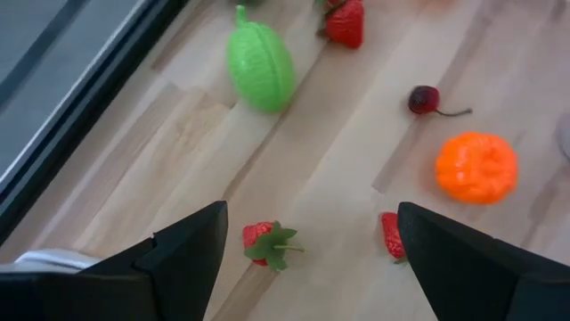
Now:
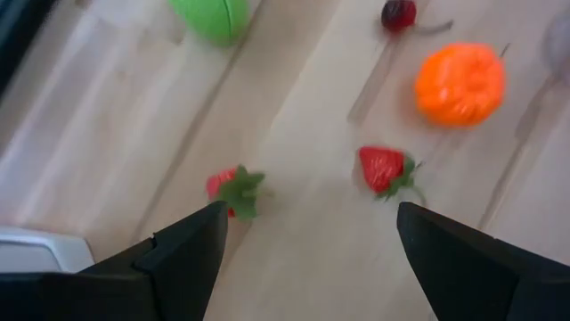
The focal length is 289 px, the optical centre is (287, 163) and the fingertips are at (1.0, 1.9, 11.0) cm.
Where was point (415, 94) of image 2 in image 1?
[435, 172]
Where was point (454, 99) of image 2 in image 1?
[470, 181]
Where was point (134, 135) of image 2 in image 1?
[184, 184]
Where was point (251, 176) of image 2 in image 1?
[283, 231]
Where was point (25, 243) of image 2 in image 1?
[77, 267]
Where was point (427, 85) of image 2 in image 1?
[447, 165]
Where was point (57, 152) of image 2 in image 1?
[116, 191]
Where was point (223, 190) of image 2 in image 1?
[258, 241]
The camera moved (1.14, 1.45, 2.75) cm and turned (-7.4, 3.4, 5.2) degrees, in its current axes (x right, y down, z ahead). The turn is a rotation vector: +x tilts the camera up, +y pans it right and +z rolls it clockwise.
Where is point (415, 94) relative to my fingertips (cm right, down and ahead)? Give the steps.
Match in image 1: (435, 172)
Lens distortion: small
With the camera's turn undone = (435, 172) rotated by (7.4, -3.4, -5.2) degrees = (413, 122)
Shift in y = 122 - 94 = 28 px
Pixels from centre = 122 - 163 = -41 px
Depth = (focal length * move down - pixels from centre * move ahead) / shift = (289 * 1.45 - (-41) * 2.75) / 28 = (419.05 - (-112.75)) / 28 = 531.8 / 28 = 19.0 cm
Right of the camera = (x - centre x) * depth / focal length = (415 - 287) * 19.0 / 289 = 8.4 cm
Down from the camera = (y - centre y) * depth / focal length = (94 - 163) * 19.0 / 289 = -4.5 cm
Offset = (right, down, depth) - fingertips = (8.4, -4.5, 19.0) - (1.0, 1.9, 11.0) = (7.4, -6.4, 8.0) cm
Between the fingers? no
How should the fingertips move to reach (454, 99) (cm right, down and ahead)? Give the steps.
Match in image 1: (470, 181)
Lens distortion: small
With the camera's turn undone = (470, 181) rotated by (7.4, -3.4, -5.2) degrees = (447, 128)
Shift in y = 128 - 99 = 29 px
Pixels from centre = 128 - 163 = -35 px
Depth = (focal length * move down - pixels from centre * move ahead) / shift = (289 * 1.45 - (-35) * 2.75) / 29 = (419.05 - (-96.25)) / 29 = 515.3 / 29 = 17.8 cm
Right of the camera = (x - centre x) * depth / focal length = (454 - 287) * 17.8 / 289 = 10.3 cm
Down from the camera = (y - centre y) * depth / focal length = (99 - 163) * 17.8 / 289 = -3.9 cm
Offset = (right, down, depth) - fingertips = (10.3, -3.9, 17.8) - (1.0, 1.9, 11.0) = (9.3, -5.8, 6.8) cm
Between the fingers? no
